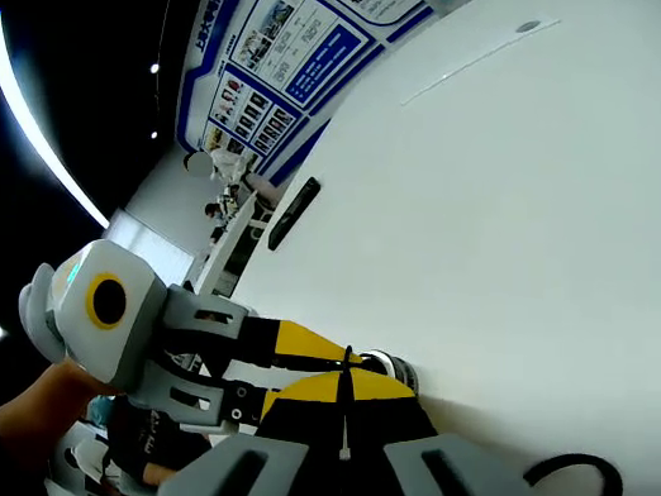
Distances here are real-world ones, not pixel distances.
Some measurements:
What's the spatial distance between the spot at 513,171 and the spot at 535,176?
I'd say 2cm.

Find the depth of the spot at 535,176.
That's 12cm.

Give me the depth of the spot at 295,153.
It's about 318cm away.

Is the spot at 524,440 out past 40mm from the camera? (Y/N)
Y

